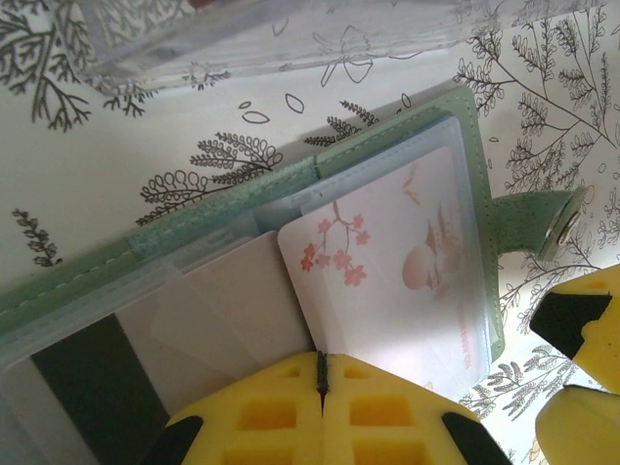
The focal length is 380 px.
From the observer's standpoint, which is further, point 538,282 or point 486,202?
point 538,282

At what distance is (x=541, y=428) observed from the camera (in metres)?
0.08

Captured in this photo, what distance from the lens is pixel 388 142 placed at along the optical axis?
0.330ft

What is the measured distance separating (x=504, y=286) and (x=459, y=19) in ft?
0.32

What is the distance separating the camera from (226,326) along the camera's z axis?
0.269ft

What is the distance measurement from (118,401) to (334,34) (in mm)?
92

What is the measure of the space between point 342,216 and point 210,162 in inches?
1.23

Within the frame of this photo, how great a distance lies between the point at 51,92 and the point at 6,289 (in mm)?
36

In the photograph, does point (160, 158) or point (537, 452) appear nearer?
point (160, 158)

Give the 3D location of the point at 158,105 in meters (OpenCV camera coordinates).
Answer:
(-0.029, -0.025, 0.074)

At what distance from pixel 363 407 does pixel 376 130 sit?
0.07 m

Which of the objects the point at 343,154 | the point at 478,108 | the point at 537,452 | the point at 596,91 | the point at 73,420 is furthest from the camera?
the point at 537,452

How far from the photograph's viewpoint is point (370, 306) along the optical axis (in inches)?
3.80

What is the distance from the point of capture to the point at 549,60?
13.3 cm

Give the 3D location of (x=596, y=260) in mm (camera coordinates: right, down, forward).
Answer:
(143, 14, 186)

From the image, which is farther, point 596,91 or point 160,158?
point 596,91

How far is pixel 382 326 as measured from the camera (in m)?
0.10

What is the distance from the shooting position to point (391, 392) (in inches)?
2.74

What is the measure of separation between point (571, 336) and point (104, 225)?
12.8 cm

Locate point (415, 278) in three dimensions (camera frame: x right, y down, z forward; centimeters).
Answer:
(2.9, 1.3, 10.4)

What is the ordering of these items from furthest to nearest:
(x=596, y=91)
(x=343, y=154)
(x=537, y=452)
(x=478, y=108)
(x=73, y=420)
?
(x=537, y=452), (x=596, y=91), (x=478, y=108), (x=343, y=154), (x=73, y=420)

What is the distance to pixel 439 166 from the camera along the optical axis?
0.334 ft

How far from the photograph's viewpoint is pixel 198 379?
80mm
